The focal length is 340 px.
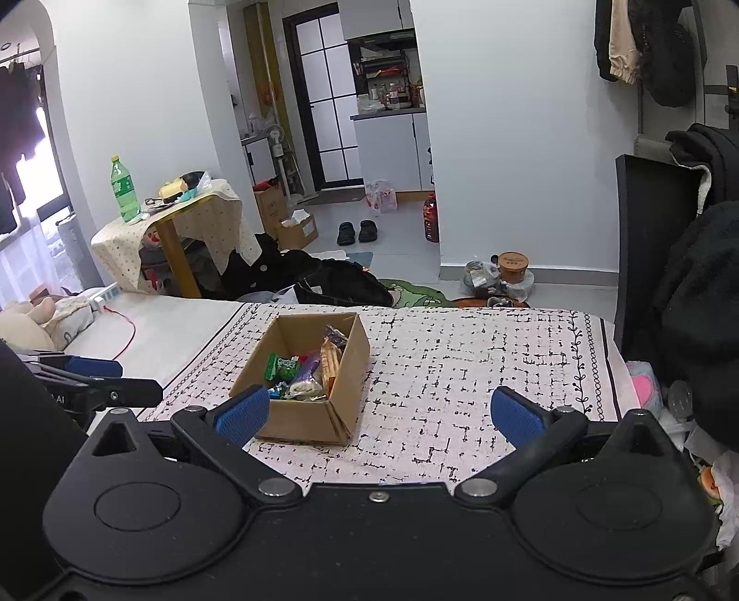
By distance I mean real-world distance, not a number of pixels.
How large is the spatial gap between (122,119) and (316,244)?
4.894ft

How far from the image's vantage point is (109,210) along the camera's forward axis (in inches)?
51.42

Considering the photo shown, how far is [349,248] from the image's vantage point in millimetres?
2103

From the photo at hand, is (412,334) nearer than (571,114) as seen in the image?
Yes

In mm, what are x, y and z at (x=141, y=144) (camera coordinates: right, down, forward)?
(-1326, -886, 1423)

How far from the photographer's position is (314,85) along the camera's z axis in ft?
9.115

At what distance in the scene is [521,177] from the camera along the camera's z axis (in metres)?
1.285

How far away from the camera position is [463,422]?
1.469 ft

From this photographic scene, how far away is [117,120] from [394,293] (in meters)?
1.754

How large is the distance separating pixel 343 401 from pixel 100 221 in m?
1.721

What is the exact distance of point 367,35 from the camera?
2.098 m

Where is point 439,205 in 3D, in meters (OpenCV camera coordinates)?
(0.264, -0.442, 1.485)

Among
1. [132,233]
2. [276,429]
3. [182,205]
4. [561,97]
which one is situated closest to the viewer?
[276,429]

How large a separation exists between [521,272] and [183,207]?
50.72 inches

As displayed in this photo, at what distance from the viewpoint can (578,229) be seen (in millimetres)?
1318

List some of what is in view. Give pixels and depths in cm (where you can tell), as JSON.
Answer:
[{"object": "green bottle", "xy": [123, 187], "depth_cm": 87.8}, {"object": "open cardboard box", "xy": [354, 365], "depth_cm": 49.5}, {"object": "patterned white cloth", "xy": [462, 370], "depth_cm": 52.6}, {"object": "small covered table", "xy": [180, 222]}]

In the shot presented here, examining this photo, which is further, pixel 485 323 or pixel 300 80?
pixel 300 80

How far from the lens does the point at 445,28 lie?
1.010 m
